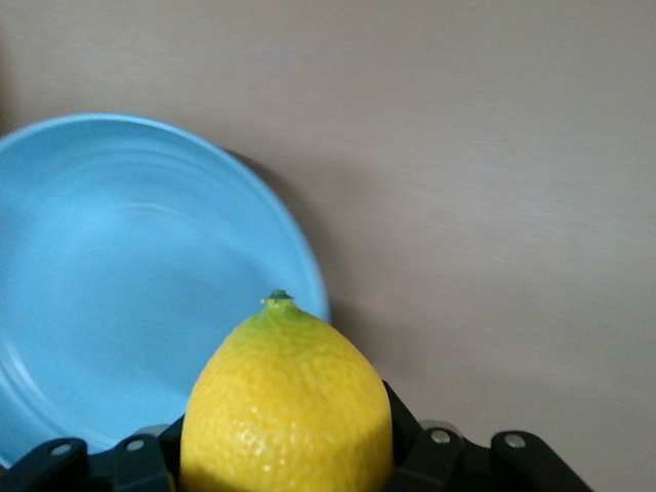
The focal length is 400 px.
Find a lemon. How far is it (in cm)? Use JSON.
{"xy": [288, 414], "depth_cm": 9.7}
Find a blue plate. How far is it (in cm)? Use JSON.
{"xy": [145, 241], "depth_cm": 20.1}
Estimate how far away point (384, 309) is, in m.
0.21
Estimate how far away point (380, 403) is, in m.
0.11
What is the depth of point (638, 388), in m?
0.20
